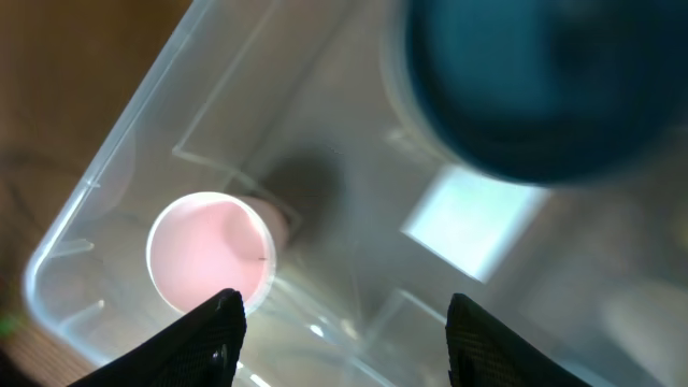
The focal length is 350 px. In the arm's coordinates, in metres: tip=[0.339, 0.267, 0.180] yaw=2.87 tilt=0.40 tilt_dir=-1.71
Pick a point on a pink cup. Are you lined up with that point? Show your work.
Pink cup: pixel (218, 232)
Where the gripper would land: (355, 227)
Offset right in the image: about -0.110 m
Offset up in the image: about -0.005 m
Image right, in the arm's axes = (cos(yaw), sin(yaw)) = (cos(2.87), sin(2.87)) = (-0.963, 0.268)
Image up, in the arm's axes = (-sin(yaw), cos(yaw)) = (-0.268, -0.963)
Move = offset right * image right + offset up * image up = -0.110 * (-0.963, 0.268) + (-0.005) * (-0.268, -0.963) = (0.107, -0.025) m
New position = tip + move = (0.339, 0.267) + (0.107, -0.025) = (0.446, 0.242) m
Distance to move = sqrt(0.107^2 + (-0.025)^2) = 0.110 m
Lined up (within 0.02 m)? 0.110 >= 0.02, so no
